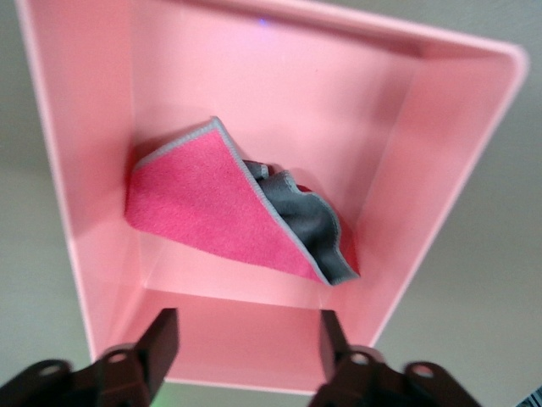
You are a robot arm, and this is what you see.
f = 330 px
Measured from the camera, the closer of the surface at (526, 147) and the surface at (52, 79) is the surface at (52, 79).
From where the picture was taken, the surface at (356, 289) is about 0.319 m away.
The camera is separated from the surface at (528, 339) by 0.438 m.
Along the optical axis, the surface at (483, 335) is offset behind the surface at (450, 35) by 0.270 m.
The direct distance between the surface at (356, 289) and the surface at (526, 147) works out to 0.200 m.
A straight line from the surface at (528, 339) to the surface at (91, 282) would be 0.533 m long.
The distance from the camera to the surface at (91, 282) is 0.255 m.
